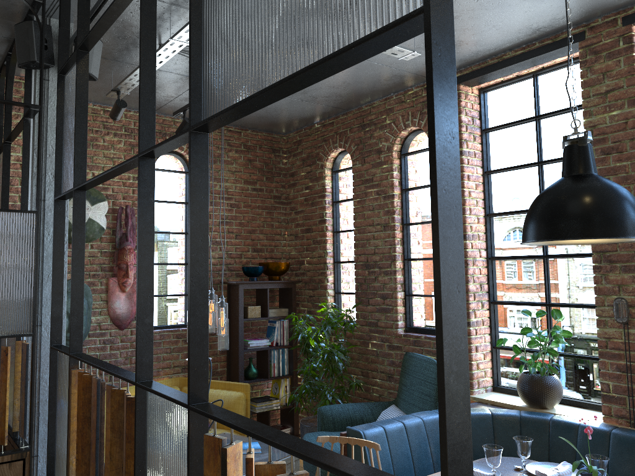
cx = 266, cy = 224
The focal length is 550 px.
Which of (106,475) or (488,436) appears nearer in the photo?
(106,475)

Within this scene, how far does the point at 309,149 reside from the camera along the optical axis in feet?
19.1

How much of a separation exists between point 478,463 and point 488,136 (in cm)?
251

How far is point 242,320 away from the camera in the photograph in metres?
5.31

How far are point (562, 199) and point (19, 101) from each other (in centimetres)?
387

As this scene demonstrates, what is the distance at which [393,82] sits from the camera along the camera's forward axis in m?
4.57

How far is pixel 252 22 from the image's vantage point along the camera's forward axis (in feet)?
3.87

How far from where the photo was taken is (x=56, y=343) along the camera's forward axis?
96.4 inches

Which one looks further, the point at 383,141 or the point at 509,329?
the point at 383,141

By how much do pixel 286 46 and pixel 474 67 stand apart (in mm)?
3583

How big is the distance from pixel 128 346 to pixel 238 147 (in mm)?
2333

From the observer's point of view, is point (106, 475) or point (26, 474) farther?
point (26, 474)

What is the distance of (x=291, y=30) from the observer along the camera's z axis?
1.06 metres

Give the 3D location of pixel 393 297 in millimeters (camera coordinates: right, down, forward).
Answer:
(1117, 645, 4767)

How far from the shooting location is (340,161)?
5.61m

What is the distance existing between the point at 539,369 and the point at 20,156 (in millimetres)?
4167

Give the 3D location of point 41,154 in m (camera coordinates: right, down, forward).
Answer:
(-1.24, -0.38, 3.02)

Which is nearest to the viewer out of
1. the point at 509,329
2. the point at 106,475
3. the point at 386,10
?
the point at 386,10

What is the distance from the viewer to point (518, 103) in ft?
13.7

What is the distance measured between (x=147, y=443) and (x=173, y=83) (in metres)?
3.52

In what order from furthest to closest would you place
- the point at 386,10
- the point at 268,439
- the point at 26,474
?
the point at 26,474, the point at 268,439, the point at 386,10

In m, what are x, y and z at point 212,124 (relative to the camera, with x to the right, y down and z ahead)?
(-0.13, -0.23, 1.29)

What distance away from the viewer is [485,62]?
4.10 metres
